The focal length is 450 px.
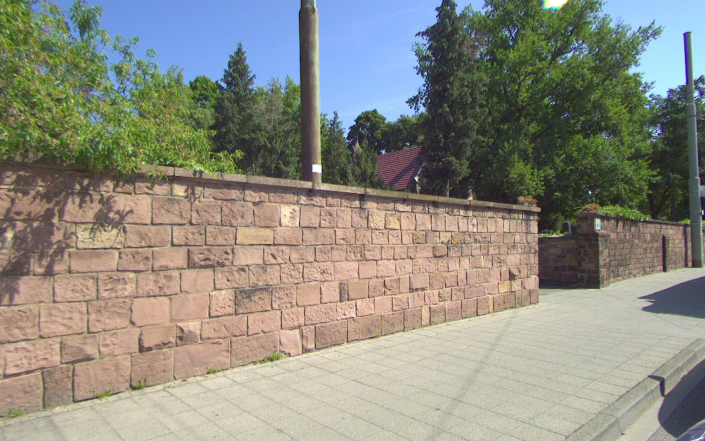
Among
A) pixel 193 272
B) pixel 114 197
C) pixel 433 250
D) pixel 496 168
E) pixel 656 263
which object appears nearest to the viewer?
pixel 114 197

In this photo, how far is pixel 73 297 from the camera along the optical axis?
3463 mm

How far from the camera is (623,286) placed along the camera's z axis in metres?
13.1

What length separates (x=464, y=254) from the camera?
7682mm

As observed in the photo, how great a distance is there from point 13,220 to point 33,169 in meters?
0.41

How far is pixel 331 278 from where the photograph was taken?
548cm

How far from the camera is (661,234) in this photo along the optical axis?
1808cm

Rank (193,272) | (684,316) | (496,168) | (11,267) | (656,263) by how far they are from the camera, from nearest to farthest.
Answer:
(11,267)
(193,272)
(684,316)
(656,263)
(496,168)

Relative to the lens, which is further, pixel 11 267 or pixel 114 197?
pixel 114 197

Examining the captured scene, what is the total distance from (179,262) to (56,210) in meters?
1.12

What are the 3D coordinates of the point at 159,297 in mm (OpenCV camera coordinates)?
(-1787, 680, 3981)

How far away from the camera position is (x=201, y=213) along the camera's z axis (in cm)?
430

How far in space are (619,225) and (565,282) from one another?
2.75 meters

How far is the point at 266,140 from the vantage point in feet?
79.5

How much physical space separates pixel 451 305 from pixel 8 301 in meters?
5.94

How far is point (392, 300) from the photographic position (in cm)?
629

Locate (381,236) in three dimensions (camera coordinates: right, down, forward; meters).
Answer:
(0.39, 0.21, 6.19)

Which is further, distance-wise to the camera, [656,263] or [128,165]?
[656,263]

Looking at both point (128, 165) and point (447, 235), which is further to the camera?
point (447, 235)

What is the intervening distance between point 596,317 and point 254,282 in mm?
6197

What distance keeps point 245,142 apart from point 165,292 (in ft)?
73.5

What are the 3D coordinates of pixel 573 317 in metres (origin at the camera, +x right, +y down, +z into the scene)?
(3.68, 1.57, 7.77)

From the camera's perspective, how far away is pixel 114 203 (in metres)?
3.72
